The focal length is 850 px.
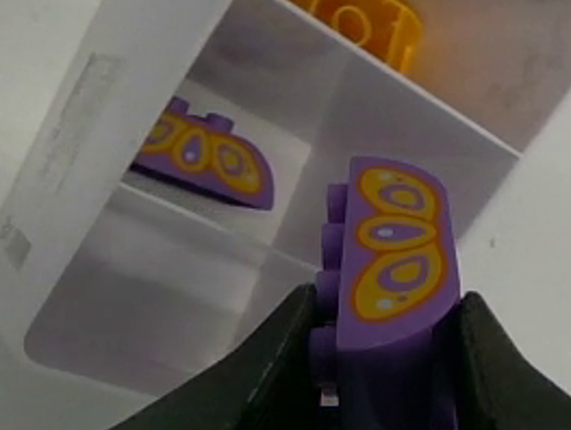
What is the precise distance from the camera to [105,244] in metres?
0.293

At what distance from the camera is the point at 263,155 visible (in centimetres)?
31.6

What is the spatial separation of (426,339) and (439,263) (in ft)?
0.063

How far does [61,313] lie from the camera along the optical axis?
28.9 centimetres

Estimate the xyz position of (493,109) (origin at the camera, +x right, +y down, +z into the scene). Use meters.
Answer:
(0.062, -0.031, 0.247)

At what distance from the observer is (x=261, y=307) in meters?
0.320

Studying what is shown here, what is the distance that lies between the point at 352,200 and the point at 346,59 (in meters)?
0.062

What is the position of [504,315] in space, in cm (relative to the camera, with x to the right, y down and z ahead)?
(10.2, 4.7, 38.6)

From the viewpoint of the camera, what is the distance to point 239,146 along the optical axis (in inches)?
11.04

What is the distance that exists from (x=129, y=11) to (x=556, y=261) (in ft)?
0.800

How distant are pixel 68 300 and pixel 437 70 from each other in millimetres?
142

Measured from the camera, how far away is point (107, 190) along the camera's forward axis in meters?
0.201

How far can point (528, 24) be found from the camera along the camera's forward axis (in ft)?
0.797

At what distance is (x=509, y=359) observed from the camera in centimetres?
10.5

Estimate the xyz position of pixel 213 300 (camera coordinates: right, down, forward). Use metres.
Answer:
(-0.024, 0.031, 0.313)

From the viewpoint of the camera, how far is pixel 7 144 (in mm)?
279

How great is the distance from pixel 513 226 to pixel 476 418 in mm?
305

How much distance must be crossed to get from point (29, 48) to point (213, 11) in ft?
0.363
